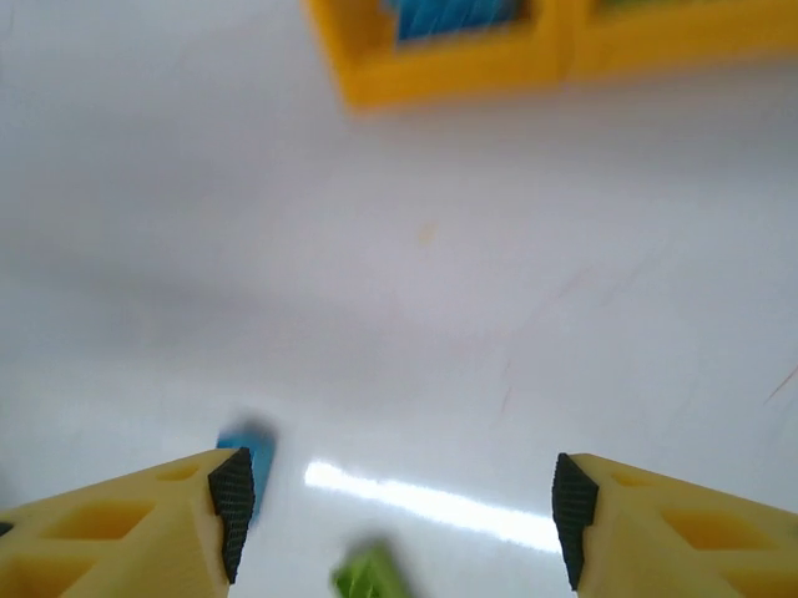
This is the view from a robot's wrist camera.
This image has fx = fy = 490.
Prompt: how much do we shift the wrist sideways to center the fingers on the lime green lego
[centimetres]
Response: 2.0cm to the left

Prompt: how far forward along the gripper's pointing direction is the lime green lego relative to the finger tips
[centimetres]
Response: approximately 11.1cm

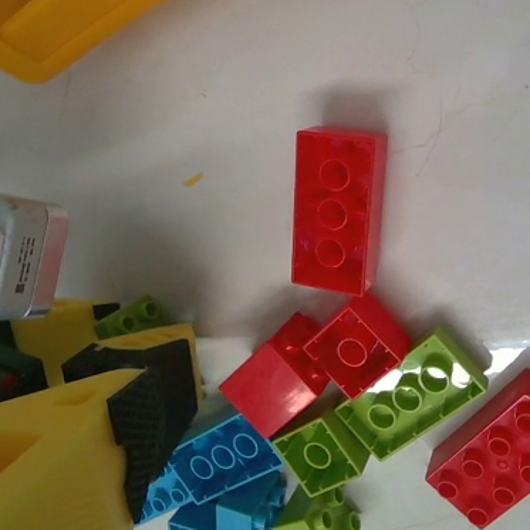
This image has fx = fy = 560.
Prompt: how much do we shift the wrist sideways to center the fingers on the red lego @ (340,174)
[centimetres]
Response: 0.5cm to the left

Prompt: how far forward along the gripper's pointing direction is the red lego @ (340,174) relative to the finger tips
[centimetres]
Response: approximately 12.8cm

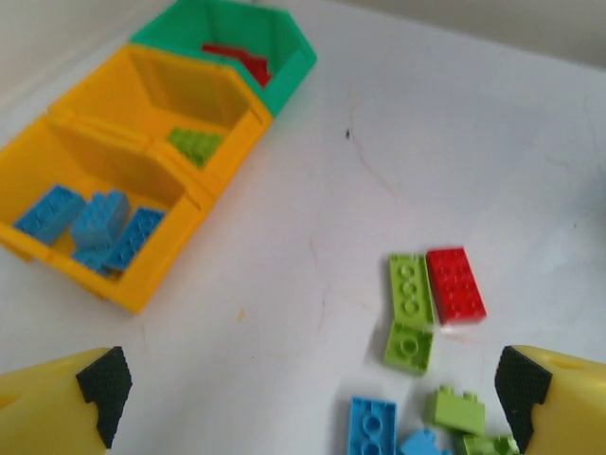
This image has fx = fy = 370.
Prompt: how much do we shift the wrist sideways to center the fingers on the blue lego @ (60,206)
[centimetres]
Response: 23.5cm to the left

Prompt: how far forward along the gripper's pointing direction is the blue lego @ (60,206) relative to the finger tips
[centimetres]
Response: approximately 25.4cm

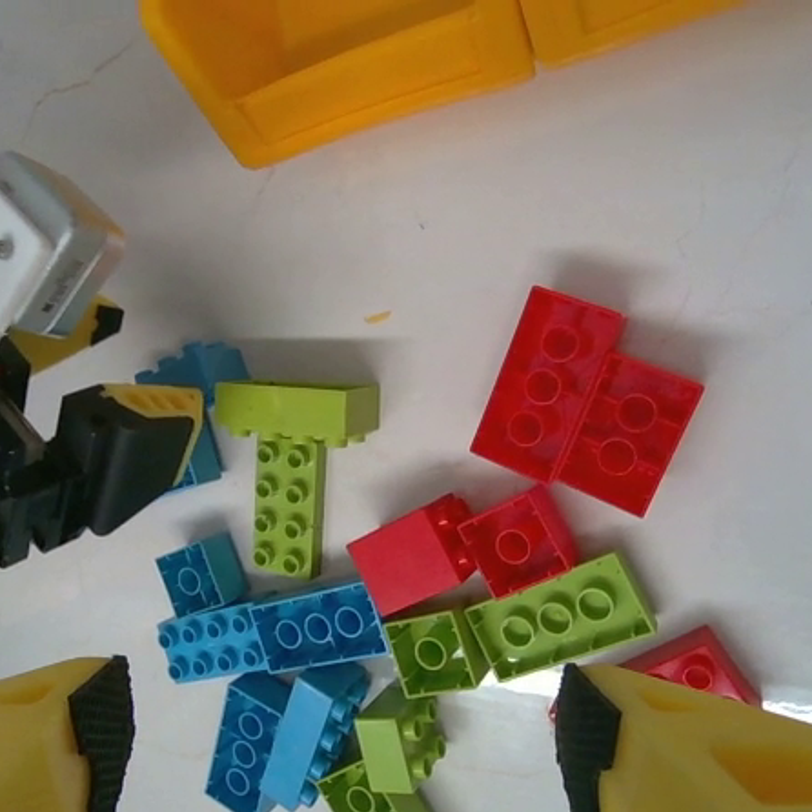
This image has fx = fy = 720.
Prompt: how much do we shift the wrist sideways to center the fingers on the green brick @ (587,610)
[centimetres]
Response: 9.0cm to the right

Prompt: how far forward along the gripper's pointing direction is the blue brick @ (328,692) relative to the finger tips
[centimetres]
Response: approximately 15.1cm

